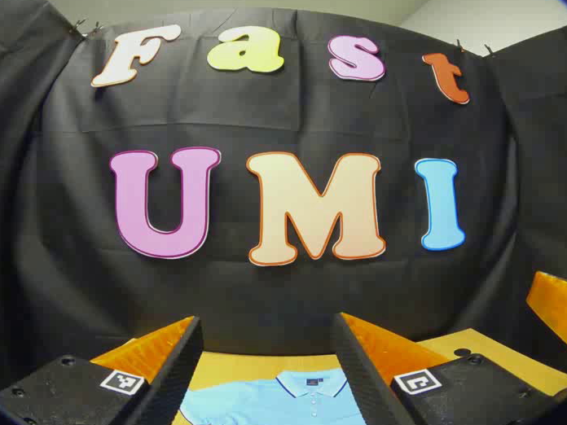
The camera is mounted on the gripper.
The straight-line distance between the wooden table at (246, 367) and the spot at pixel (471, 90) is 123.9 cm.
The straight-line distance between the spot at pixel (287, 91) and the spot at pixel (255, 111) is 11.7 cm.
The straight-line distance between the spot at pixel (63, 111) and the spot at pixel (464, 101) is 138.6 cm.
The straight-line distance between the spot at pixel (412, 147) and the spot at pixel (90, 72) is 112.9 cm.
From the lens, the wooden table at (246, 367) is about 53.3 cm away.
